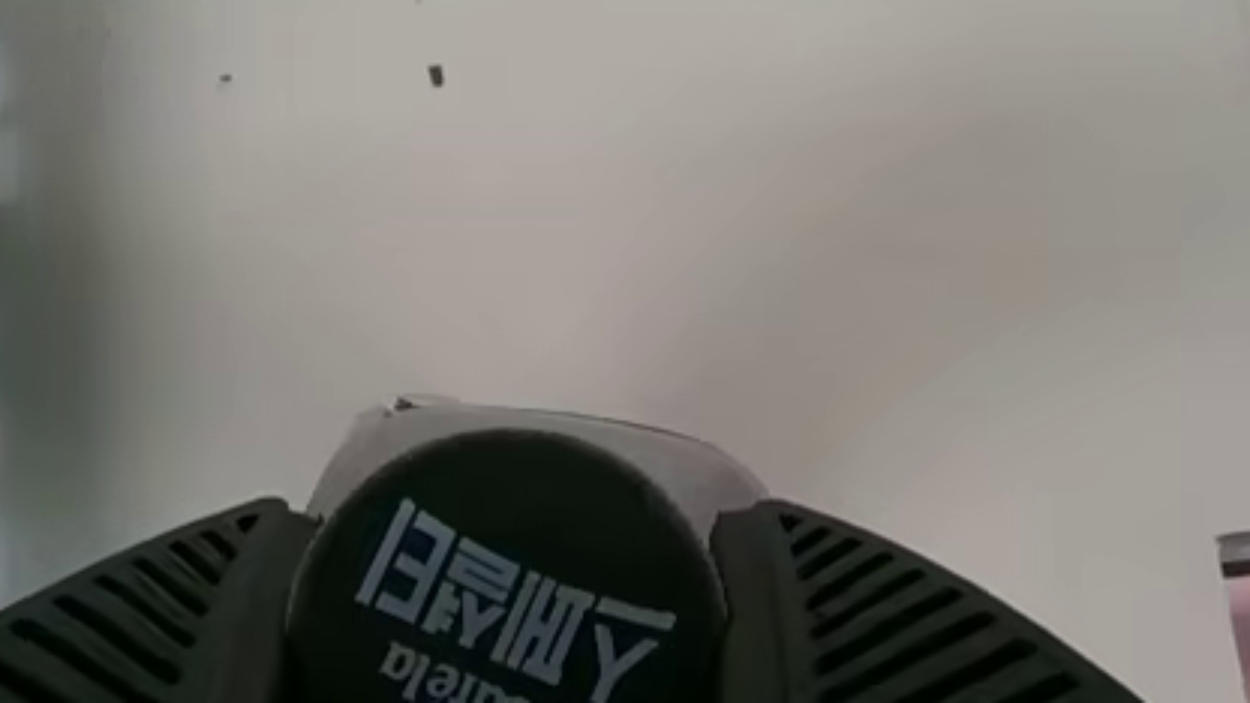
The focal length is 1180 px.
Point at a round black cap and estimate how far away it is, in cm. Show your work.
Location: (506, 611)
Opposite edges: (292, 651), (716, 651)
Size in pixels = 716 − 292 = 424 px
Actual size ≈ 3.7 cm
Distance from the camera = focal length × actual size ÷ size in pixels = 1180 × 3.7 ÷ 424 = 10.3 cm
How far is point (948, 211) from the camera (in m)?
0.323
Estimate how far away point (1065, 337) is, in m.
0.315
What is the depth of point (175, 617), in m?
0.103
